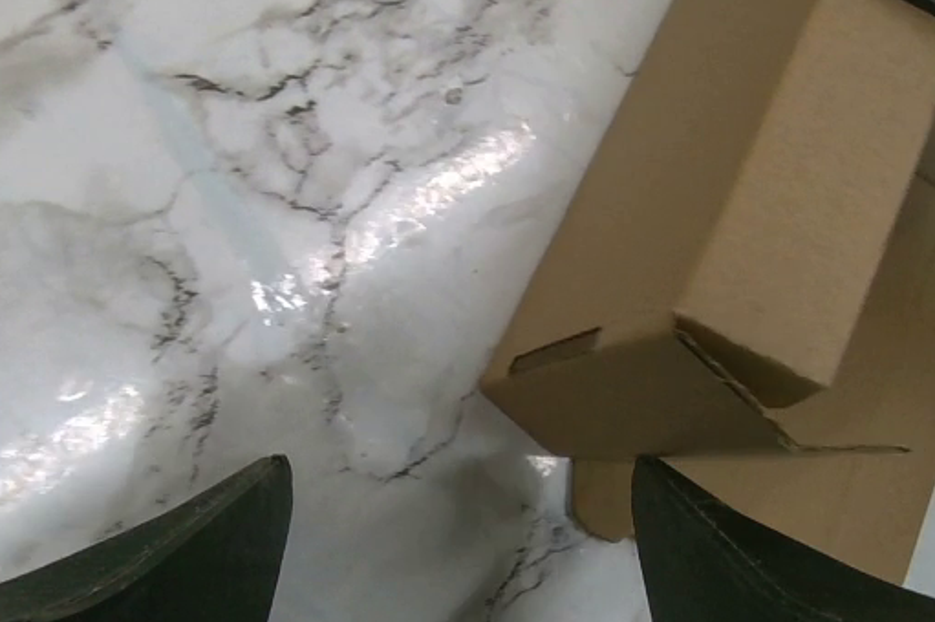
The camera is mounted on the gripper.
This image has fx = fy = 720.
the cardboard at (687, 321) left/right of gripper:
right
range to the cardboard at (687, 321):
9.3cm
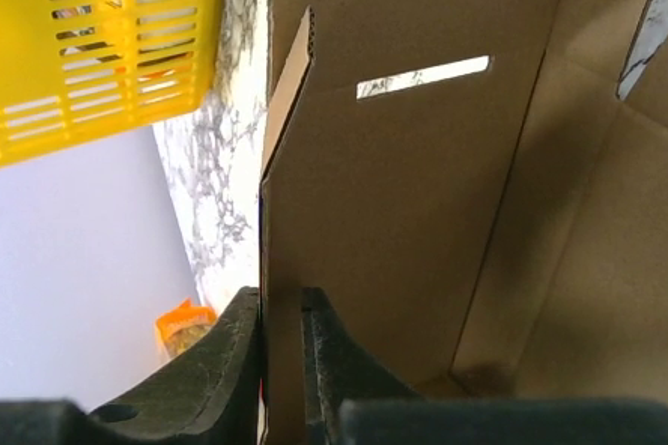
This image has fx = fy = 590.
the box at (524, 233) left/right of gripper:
right
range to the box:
17.0cm
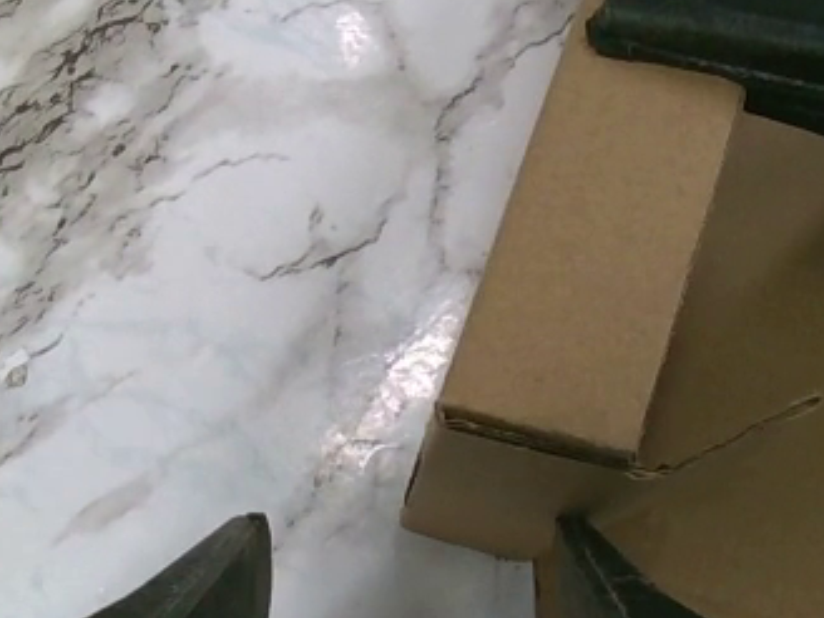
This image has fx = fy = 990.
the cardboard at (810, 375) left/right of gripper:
right
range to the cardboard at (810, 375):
20.6cm
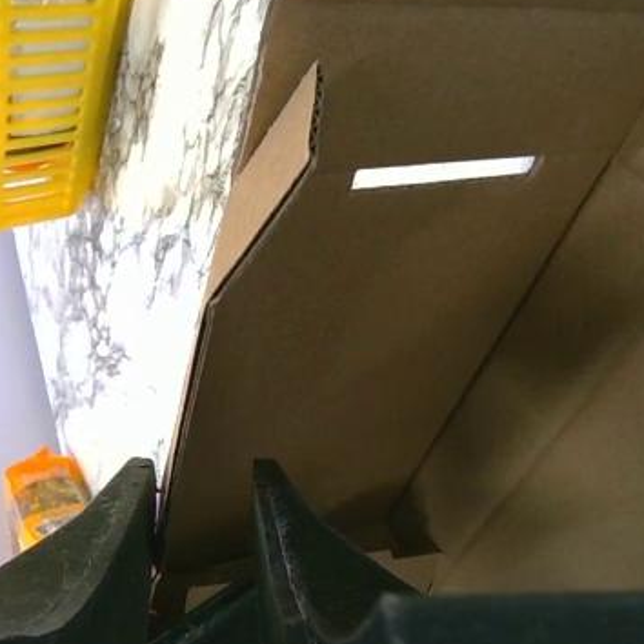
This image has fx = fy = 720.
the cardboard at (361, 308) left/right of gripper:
right
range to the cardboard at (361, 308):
14.2cm
